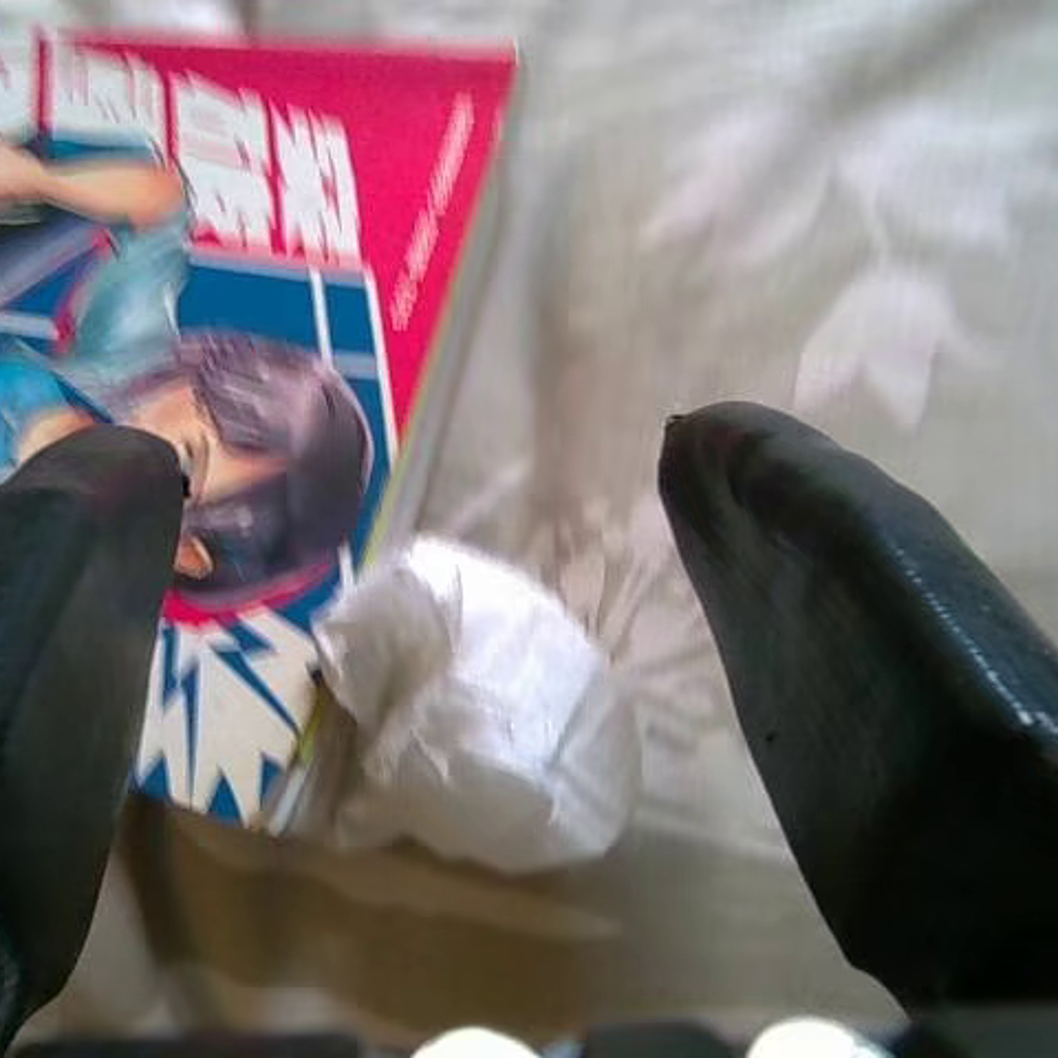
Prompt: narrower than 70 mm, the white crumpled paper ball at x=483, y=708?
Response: yes

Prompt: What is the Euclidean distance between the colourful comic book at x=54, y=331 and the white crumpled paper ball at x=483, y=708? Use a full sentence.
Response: From the colourful comic book at x=54, y=331 to the white crumpled paper ball at x=483, y=708 it is 116 mm.

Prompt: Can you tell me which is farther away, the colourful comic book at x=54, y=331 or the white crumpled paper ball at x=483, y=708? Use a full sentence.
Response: When the colourful comic book at x=54, y=331 and the white crumpled paper ball at x=483, y=708 are compared by camera distance, the farther is the colourful comic book.

